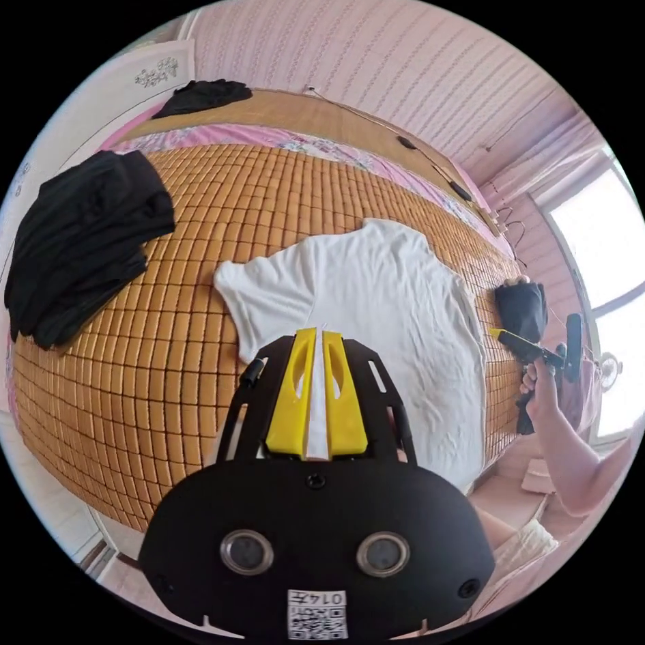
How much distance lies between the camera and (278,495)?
0.129ft

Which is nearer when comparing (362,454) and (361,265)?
(362,454)

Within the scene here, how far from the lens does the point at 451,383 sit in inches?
14.26

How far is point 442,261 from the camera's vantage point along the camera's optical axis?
48.1cm

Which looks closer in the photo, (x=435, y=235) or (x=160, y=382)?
(x=160, y=382)

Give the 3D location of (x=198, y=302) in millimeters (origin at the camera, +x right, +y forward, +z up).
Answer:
(-186, 253, 31)

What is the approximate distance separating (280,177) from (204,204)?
7.58 inches

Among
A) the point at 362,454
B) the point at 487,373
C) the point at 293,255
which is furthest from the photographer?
the point at 487,373

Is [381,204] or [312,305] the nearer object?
[312,305]

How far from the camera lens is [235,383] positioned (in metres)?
0.239

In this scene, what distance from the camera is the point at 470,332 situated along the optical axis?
17.15 inches

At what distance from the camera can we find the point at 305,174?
0.415 metres

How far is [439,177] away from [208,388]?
1.289 metres

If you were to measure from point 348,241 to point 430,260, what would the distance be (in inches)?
9.58

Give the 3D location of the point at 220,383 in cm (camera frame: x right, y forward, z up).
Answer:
(-13.8, 23.2, -8.1)

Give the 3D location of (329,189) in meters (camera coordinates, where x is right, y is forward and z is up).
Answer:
(0.017, 0.419, 0.335)

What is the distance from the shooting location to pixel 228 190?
0.325 meters

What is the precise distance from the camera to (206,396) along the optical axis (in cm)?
22.0

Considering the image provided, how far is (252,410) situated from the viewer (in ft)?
0.226

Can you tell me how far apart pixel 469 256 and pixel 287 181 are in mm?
663

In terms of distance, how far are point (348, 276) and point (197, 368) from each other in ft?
0.949

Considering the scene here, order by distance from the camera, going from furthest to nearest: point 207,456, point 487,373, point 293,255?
point 487,373 > point 293,255 > point 207,456

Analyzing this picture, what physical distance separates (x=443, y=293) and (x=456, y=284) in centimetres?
9.6
